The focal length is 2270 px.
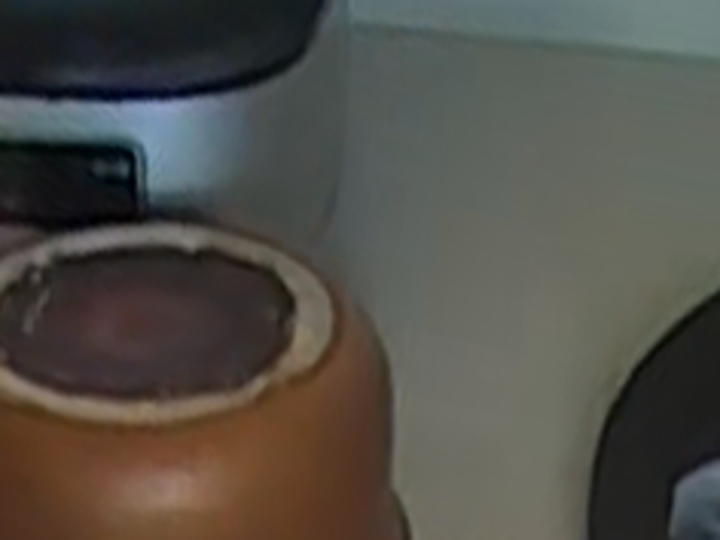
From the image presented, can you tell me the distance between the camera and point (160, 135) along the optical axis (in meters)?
1.016

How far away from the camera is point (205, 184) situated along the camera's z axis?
3.270 ft

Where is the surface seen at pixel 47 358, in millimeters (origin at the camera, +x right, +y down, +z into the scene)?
(-116, 33, 870)

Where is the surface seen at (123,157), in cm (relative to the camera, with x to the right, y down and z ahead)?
(-10.0, -4.8, 99.6)

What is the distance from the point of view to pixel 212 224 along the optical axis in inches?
38.26

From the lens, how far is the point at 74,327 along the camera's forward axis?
88.6cm

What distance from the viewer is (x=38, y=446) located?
84.2 centimetres

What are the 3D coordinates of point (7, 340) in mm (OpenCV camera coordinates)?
(-132, 27, 884)

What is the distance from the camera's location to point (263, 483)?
2.784 ft

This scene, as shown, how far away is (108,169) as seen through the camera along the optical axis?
1.001m

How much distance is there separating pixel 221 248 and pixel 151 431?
0.472ft

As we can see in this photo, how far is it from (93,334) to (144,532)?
85mm

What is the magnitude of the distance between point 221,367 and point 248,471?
0.170ft

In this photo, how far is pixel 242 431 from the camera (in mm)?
837

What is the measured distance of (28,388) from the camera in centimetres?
85.5

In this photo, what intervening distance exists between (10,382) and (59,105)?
0.198 metres
